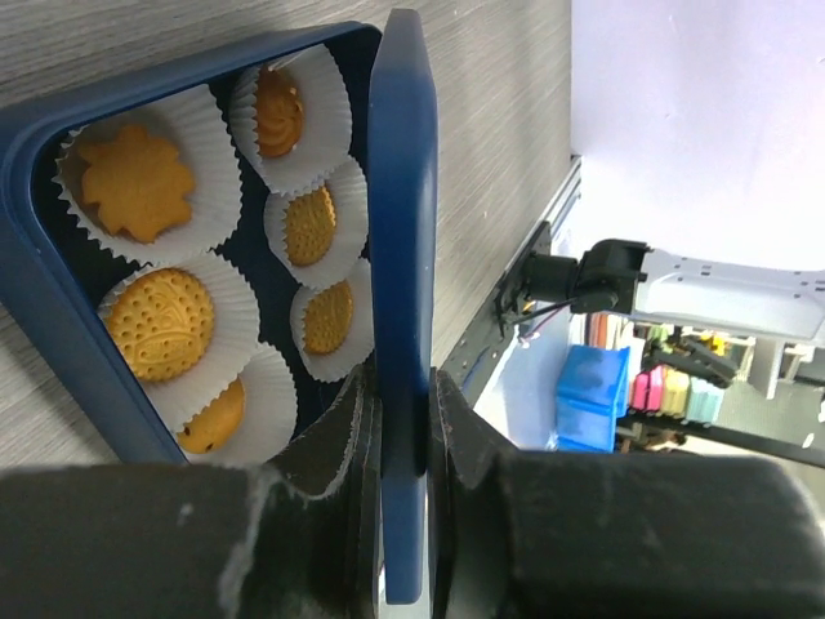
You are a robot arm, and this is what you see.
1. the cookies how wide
1.6 in
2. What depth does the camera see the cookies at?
7.7 in
